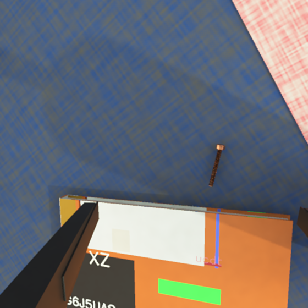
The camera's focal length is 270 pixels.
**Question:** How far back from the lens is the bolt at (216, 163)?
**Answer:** Roughly 0.169 meters

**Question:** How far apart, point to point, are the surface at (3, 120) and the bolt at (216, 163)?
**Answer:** Roughly 0.174 meters

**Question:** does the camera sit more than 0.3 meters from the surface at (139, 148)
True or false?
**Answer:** False

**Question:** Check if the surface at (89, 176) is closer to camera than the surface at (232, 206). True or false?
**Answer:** False

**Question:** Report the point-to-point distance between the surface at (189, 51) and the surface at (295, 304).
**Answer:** Roughly 0.173 meters

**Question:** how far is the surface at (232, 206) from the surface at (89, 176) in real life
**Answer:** Roughly 0.105 meters

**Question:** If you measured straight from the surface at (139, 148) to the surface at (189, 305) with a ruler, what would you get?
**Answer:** Roughly 0.112 meters

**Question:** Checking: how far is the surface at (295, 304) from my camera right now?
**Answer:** Roughly 0.171 meters

